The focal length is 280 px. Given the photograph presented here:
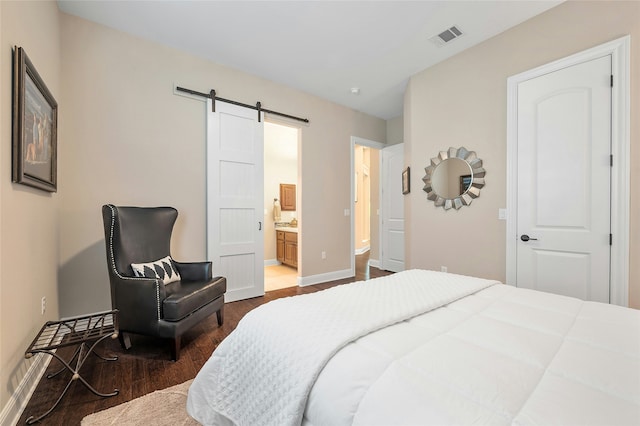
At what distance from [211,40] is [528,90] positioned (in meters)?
3.13

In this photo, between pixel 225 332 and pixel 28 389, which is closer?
pixel 28 389

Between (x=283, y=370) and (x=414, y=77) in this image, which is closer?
(x=283, y=370)

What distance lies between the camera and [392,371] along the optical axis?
2.62 feet

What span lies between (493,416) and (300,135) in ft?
12.7

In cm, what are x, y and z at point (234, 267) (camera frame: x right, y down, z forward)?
(-105, 67, 346)

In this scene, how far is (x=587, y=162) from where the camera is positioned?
7.47 feet

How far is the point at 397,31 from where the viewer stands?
9.05 ft

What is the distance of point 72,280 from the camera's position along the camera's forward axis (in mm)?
2545

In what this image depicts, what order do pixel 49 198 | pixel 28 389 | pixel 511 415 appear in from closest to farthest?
pixel 511 415 < pixel 28 389 < pixel 49 198

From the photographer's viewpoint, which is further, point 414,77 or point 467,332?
point 414,77

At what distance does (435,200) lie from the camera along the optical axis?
11.0ft

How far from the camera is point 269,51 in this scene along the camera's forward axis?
310 cm

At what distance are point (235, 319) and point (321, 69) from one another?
3069 mm

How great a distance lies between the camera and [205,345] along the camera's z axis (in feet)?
7.58

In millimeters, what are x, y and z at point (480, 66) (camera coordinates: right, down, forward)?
(1687, -1540, 2963)

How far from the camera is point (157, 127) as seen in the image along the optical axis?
298 centimetres

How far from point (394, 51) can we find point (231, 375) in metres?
3.34

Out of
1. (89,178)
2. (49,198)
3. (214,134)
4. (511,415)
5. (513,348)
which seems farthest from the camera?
(214,134)

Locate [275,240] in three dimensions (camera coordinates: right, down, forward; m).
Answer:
(-0.93, 0.58, 5.91)

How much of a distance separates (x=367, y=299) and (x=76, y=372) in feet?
5.47

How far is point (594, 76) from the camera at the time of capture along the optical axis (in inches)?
88.1

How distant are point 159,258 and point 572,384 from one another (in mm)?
2838
